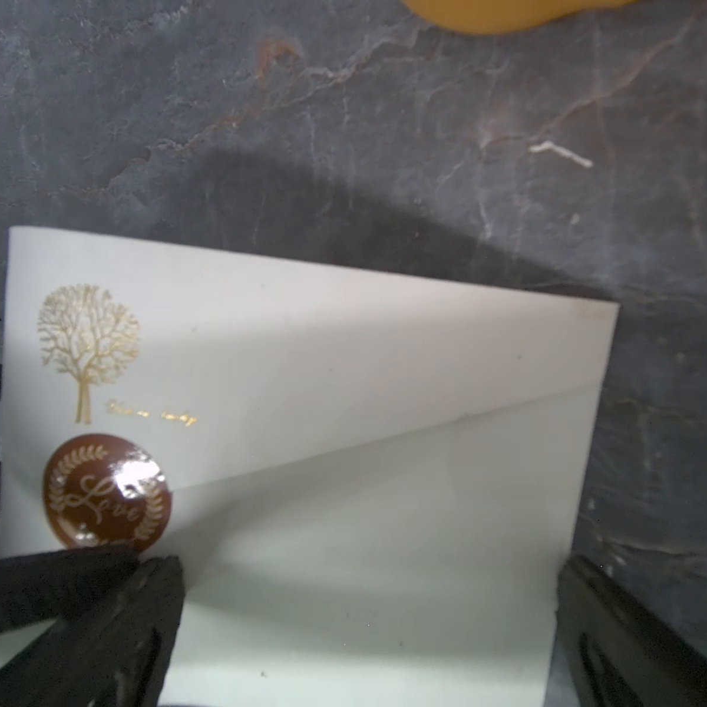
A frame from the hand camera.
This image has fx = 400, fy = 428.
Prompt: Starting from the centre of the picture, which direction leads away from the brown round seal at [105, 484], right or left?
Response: Right

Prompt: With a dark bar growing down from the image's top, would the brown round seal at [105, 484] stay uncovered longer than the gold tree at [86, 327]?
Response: Yes

